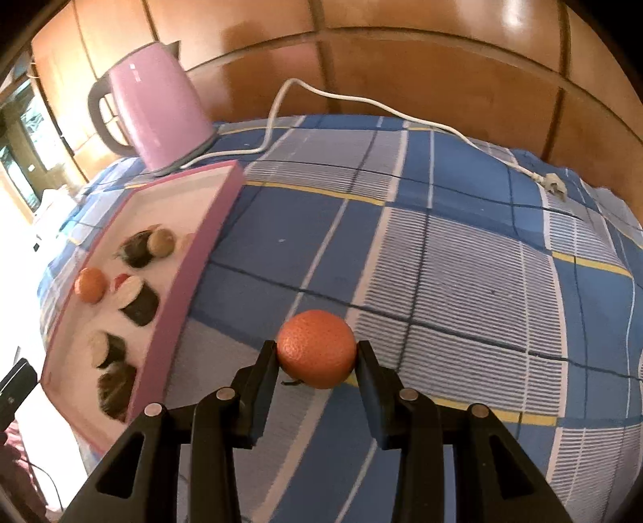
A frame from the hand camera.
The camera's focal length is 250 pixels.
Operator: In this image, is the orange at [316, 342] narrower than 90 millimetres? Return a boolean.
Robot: true
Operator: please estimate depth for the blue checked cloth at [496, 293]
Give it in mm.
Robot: 144 millimetres
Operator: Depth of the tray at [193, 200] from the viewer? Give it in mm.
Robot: 248 millimetres
